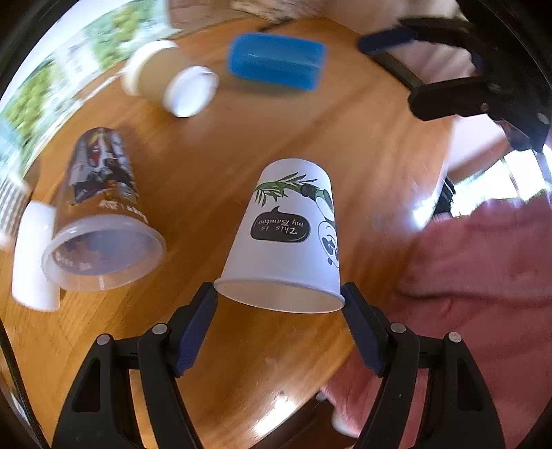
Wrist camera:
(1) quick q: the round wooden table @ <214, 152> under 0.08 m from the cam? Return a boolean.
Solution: False
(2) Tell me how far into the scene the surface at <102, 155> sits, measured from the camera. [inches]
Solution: Around 4.3 in
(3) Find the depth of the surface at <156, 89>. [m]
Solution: Around 0.157 m
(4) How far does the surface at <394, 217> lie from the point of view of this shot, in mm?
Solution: Around 215 mm
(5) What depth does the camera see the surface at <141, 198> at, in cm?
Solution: Around 17.0 cm
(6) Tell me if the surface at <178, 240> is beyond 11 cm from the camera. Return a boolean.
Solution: True
